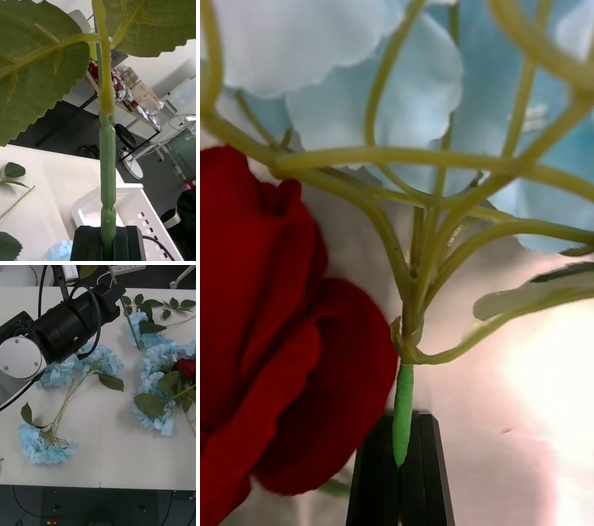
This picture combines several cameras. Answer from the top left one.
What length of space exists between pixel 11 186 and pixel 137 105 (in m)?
2.085

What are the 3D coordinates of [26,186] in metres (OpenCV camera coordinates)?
(-0.149, 0.117, 0.534)

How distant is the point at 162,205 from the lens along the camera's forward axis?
3704mm

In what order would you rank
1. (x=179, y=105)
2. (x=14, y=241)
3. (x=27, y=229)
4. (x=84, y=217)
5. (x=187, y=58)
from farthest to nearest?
(x=179, y=105) > (x=187, y=58) > (x=84, y=217) > (x=27, y=229) > (x=14, y=241)

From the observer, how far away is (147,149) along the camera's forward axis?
3920 mm

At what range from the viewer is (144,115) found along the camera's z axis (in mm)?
2799

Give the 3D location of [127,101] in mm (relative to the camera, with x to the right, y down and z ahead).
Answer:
(293, -291, 2416)

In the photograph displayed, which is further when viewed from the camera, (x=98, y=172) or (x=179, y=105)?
(x=179, y=105)

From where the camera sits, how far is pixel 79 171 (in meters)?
0.810

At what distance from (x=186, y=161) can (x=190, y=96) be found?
2458 millimetres

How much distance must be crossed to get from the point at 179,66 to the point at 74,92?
1720 mm

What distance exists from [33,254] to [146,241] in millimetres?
389

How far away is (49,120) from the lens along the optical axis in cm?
253.5

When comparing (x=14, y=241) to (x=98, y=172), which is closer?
(x=14, y=241)

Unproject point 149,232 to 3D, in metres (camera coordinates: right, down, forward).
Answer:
(0.156, 0.307, 0.760)

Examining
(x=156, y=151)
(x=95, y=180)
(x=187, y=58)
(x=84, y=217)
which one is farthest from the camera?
(x=156, y=151)

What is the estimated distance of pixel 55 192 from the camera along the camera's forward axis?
25.53 inches

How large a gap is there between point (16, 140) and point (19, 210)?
148.1 cm

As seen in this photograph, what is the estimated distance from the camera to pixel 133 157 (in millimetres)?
3724

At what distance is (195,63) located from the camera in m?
3.797

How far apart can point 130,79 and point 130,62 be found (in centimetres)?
30.0

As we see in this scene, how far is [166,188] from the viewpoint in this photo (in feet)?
14.492
